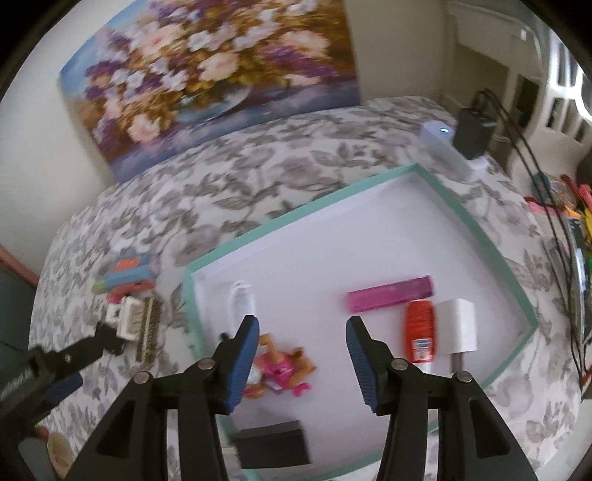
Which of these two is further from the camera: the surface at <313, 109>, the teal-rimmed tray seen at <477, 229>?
surface at <313, 109>
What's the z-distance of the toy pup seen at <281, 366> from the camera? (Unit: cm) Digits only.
16.0
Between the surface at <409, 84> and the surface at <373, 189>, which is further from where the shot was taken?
surface at <409, 84>
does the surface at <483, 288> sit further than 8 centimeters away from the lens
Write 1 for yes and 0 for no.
1
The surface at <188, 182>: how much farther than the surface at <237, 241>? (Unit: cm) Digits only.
11.6
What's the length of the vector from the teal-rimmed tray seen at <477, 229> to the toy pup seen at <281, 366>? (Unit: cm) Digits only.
22.8
